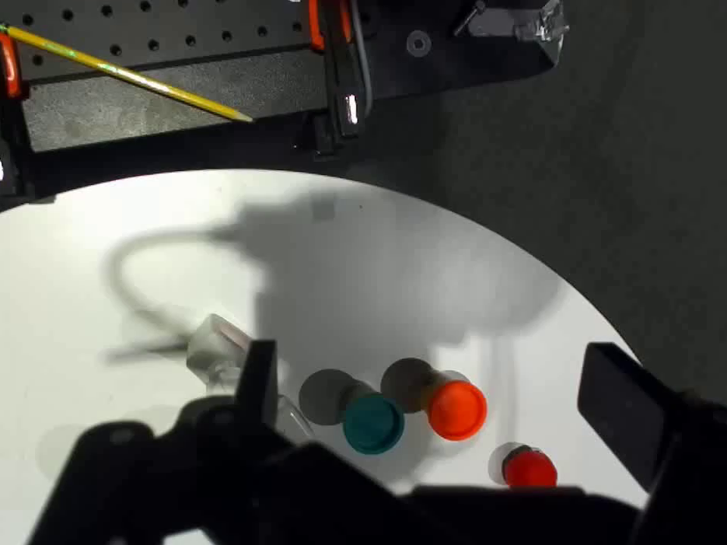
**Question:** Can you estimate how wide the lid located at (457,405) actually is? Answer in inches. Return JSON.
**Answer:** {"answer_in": 1.9}

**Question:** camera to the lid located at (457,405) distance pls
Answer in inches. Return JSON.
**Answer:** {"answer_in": 18.5}

